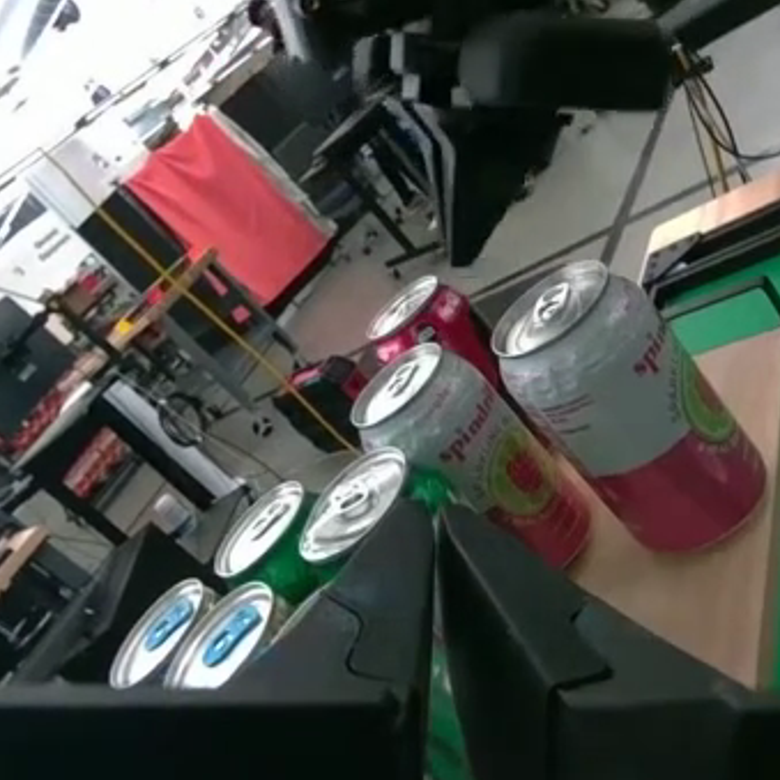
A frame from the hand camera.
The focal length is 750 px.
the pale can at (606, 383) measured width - 6.0 cm
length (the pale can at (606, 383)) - 12.9 cm
